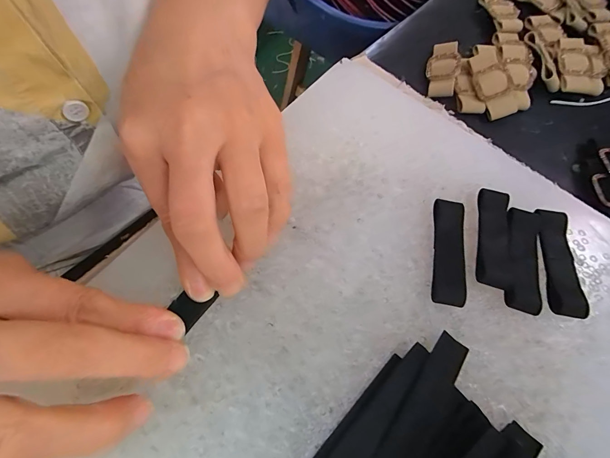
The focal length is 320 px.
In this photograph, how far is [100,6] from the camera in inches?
6.27

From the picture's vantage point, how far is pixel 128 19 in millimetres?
168

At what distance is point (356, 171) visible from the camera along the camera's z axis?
19.6 cm

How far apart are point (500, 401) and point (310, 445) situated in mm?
92

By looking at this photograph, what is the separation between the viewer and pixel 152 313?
145 millimetres

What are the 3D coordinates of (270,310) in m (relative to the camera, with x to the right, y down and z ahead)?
(-0.018, 0.041, 0.161)

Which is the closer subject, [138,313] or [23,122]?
[138,313]

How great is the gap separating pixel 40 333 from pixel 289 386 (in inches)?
3.90

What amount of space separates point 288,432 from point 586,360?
154mm

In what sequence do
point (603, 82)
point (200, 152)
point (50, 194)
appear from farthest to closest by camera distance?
1. point (603, 82)
2. point (50, 194)
3. point (200, 152)

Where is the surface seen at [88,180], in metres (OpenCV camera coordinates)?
(-0.139, -0.031, 0.204)

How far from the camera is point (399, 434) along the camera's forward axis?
5.42 inches

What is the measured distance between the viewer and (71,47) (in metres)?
0.16

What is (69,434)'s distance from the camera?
4.22 inches

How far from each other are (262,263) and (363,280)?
0.06 metres

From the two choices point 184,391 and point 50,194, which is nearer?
point 184,391

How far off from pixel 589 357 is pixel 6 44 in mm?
316

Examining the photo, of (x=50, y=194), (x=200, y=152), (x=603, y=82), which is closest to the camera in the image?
(x=200, y=152)

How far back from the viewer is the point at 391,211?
18.7cm

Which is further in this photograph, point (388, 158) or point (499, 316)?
point (388, 158)

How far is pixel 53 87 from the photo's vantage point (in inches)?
6.46

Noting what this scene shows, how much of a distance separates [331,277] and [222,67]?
11.5 cm

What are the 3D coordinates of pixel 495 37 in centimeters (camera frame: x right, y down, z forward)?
(18.4, -18.4, 30.7)
